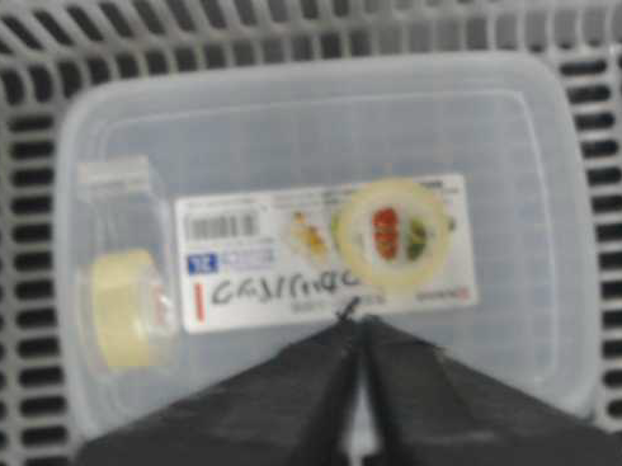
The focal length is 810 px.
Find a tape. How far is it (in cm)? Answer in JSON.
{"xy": [376, 216], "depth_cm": 31.8}
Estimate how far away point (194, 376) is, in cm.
30.9
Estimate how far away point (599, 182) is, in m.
0.402
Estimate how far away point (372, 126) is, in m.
0.324
